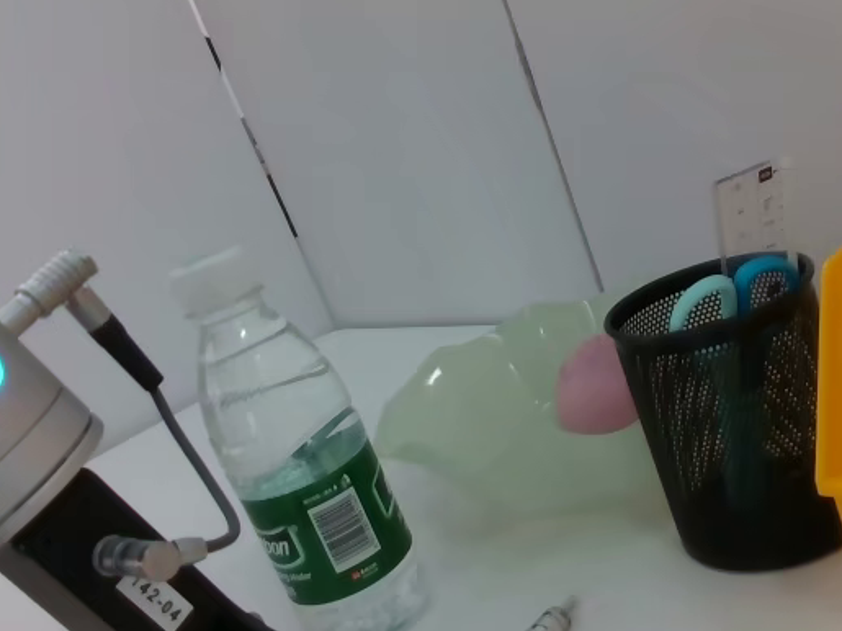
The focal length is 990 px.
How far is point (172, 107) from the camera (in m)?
0.922
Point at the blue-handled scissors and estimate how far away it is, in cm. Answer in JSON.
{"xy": [746, 273], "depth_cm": 35.1}
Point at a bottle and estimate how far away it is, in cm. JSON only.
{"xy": [301, 460], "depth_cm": 40.4}
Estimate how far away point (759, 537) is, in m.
0.377
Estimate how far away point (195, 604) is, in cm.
27.6
